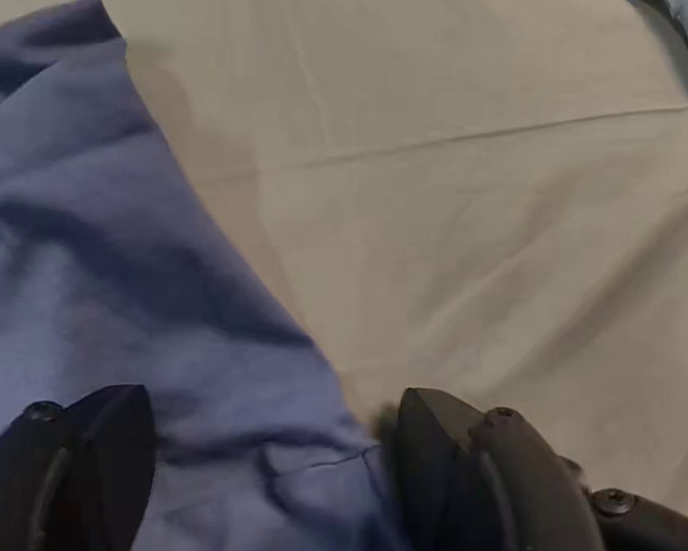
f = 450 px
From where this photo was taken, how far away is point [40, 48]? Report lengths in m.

The camera is 0.116 m from point [40, 48].

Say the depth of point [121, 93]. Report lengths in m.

0.111 m.

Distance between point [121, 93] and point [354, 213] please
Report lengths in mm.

roughly 76 mm

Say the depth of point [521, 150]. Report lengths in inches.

Maybe 5.3 in.

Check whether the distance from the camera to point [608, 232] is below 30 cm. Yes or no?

yes

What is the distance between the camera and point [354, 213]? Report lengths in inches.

I'd say 4.8 in.

